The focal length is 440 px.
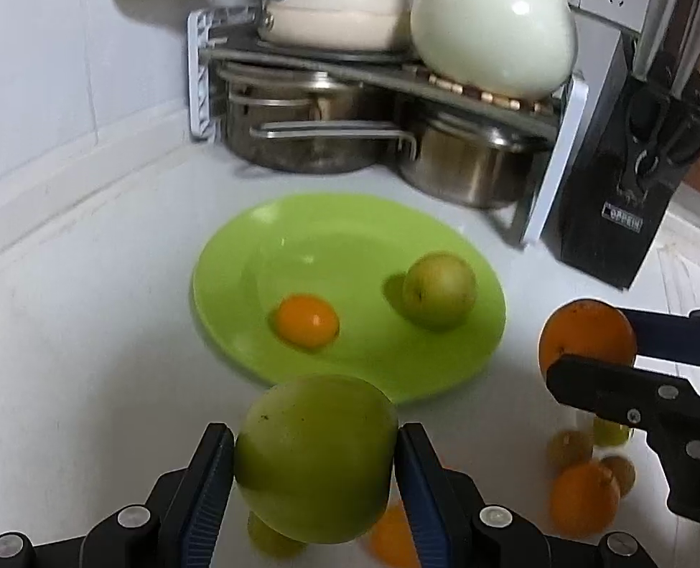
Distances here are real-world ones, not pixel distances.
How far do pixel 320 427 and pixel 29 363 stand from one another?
244 mm

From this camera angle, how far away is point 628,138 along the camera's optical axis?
306 millimetres

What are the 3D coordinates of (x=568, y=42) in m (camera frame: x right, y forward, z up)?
(0.190, 0.305, 0.210)

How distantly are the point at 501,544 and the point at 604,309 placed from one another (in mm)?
113

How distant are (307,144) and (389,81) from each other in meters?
0.11

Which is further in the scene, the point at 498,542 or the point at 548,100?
the point at 548,100

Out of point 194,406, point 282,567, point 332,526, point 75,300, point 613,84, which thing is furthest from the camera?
point 613,84

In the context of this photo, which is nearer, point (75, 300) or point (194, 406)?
point (194, 406)

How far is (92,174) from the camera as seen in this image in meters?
0.39

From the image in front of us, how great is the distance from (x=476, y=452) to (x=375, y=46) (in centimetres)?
37.1

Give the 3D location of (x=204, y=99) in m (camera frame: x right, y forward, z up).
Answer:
(-0.165, 0.466, 0.220)

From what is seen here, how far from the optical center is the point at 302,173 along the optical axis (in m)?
0.46

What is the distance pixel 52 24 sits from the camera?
28.0cm

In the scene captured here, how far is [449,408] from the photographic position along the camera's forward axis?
0.26 m

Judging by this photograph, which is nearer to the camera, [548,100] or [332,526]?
[332,526]

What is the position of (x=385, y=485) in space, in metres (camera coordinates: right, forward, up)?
(0.010, 0.105, -0.052)

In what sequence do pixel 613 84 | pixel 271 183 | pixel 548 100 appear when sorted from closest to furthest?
pixel 613 84
pixel 548 100
pixel 271 183

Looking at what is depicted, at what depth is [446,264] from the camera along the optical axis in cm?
28.1

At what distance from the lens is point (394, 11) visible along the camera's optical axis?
1.251ft

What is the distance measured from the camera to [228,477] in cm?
10.3

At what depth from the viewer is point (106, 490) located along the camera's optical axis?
0.18m

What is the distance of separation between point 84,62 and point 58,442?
351 mm

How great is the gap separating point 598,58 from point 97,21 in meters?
0.56
